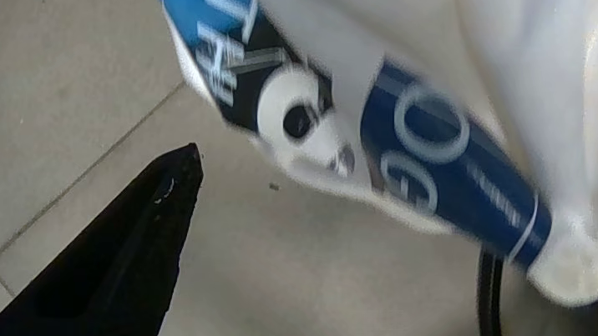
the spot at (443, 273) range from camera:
560 millimetres
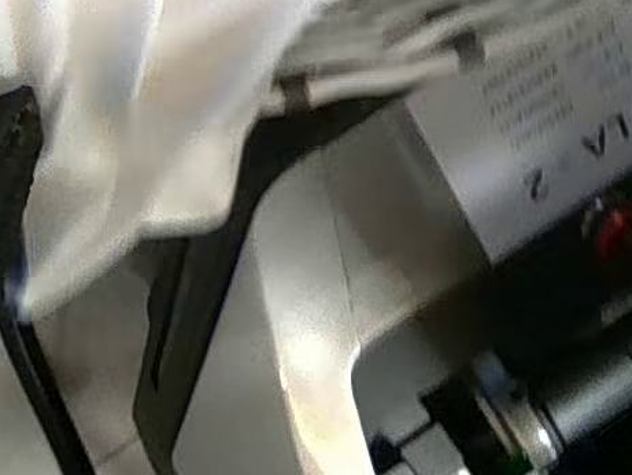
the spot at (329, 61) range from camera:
222 millimetres
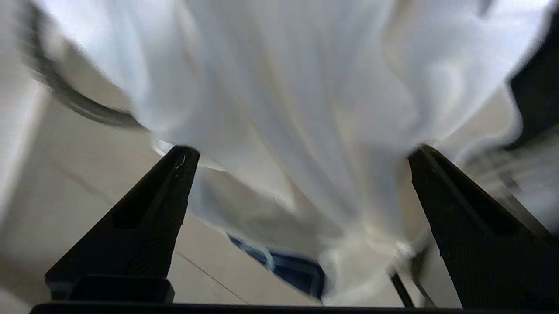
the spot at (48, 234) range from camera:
819 millimetres
